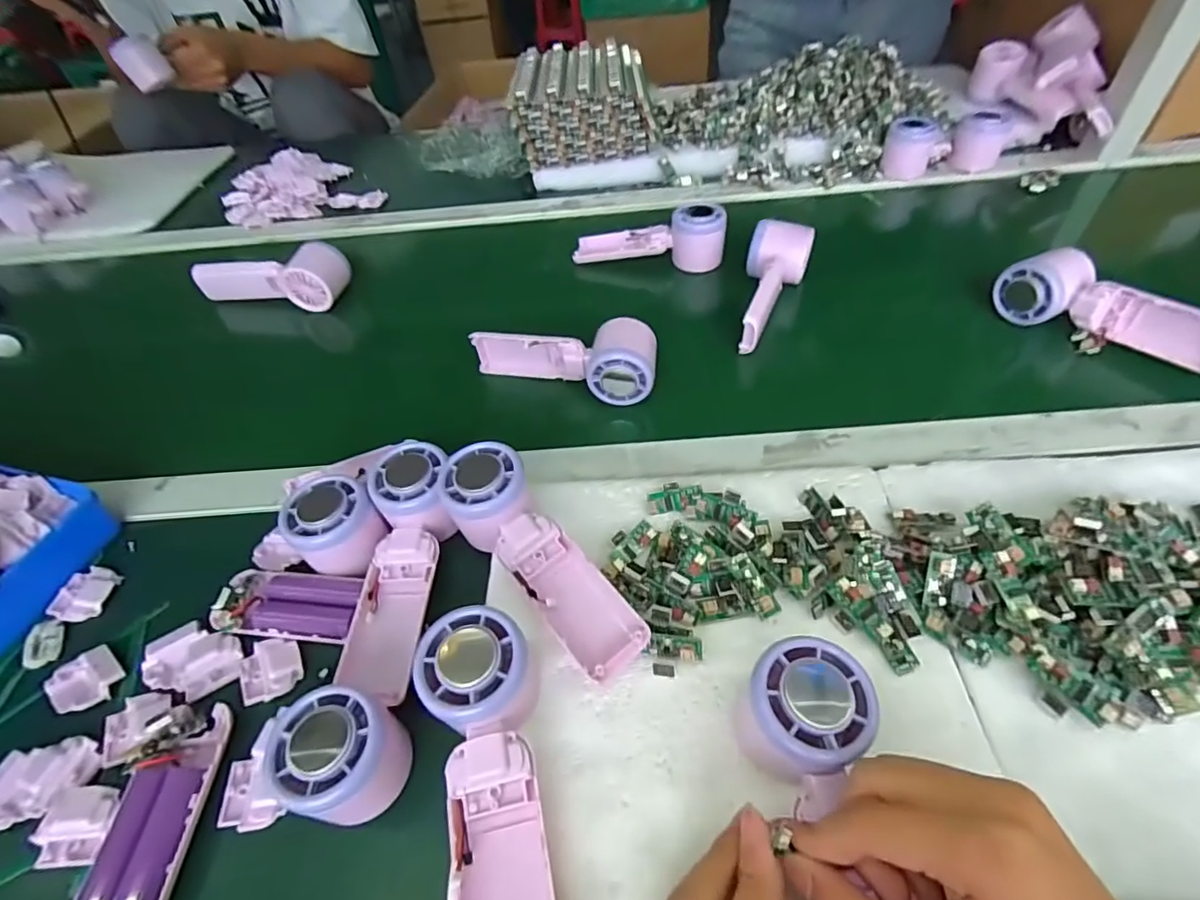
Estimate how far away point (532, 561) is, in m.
0.324
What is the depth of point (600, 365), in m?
0.474
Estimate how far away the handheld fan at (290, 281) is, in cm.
62.3
